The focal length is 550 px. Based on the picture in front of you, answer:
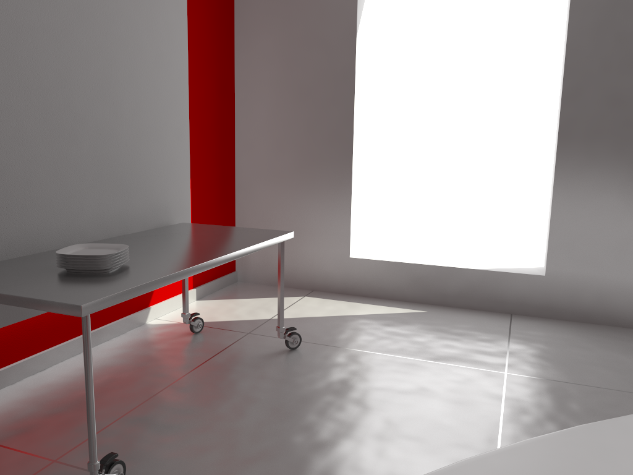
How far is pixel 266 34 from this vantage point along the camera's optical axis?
166 inches

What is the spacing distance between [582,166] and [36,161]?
3177mm

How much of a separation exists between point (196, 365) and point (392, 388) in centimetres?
102

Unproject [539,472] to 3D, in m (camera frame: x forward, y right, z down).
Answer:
(0.46, 0.19, 0.20)

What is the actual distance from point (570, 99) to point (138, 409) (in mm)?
3140

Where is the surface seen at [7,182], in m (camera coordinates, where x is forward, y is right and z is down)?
(2.18, -1.23, -0.22)

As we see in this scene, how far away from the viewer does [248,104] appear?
4354 mm

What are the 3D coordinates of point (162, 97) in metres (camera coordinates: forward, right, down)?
(3.05, -0.86, -0.78)

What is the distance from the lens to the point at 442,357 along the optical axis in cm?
305

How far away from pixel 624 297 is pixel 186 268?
2.96 metres

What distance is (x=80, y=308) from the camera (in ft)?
5.15

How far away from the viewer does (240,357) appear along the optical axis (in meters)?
2.98

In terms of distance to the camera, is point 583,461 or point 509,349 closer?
point 583,461

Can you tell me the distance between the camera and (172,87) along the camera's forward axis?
3.13 metres

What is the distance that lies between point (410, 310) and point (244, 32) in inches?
97.6

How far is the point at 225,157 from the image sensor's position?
4318 millimetres

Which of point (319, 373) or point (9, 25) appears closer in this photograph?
point (9, 25)

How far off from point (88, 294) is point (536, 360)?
2391 mm

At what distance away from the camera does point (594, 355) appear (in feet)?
10.2

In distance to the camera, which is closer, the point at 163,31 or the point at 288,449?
the point at 288,449

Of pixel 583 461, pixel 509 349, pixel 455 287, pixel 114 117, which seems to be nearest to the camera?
pixel 583 461

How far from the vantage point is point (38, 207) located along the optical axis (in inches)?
91.6

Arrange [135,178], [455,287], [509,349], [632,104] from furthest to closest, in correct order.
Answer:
[455,287], [632,104], [509,349], [135,178]
